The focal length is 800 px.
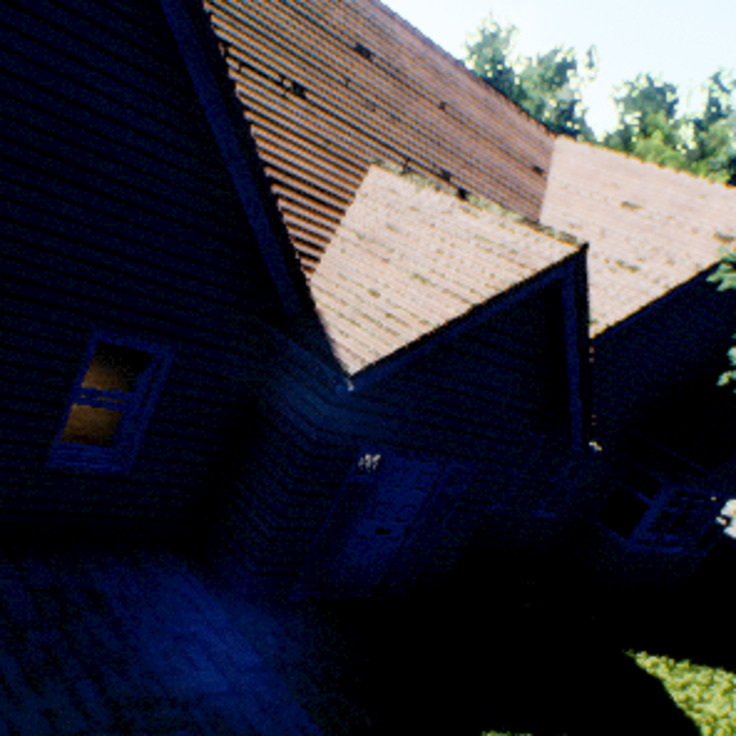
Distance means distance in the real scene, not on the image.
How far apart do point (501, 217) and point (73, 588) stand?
6727mm

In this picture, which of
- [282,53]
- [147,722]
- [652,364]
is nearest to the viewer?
[147,722]

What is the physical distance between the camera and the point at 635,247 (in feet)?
49.8

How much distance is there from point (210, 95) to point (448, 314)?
3230 millimetres

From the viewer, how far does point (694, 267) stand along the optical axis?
14472 mm

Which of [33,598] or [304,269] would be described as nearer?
[33,598]

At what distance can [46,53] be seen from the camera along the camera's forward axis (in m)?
6.78

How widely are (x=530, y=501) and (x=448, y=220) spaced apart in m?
6.88

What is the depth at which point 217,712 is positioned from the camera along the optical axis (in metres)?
7.12

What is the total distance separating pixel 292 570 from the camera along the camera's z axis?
9.83 metres

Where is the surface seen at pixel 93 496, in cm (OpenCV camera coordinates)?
(-319, 149, 880)

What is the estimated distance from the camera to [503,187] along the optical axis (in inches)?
617

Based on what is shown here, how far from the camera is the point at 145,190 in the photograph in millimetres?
7811

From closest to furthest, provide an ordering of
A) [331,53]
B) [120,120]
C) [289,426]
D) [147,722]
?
[147,722] → [120,120] → [289,426] → [331,53]

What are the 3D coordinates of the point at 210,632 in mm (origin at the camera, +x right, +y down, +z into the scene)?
(-1761, 2944, 8360)

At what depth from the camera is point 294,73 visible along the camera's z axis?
1157cm

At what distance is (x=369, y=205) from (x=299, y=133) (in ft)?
4.24

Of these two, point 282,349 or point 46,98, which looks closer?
point 46,98

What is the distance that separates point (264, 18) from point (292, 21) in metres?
0.68

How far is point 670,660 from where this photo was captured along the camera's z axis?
14.2 meters

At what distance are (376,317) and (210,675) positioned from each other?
13.8ft

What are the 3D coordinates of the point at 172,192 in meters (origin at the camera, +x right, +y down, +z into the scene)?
(-1.95, -1.67, 8.01)

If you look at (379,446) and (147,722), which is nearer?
(147,722)
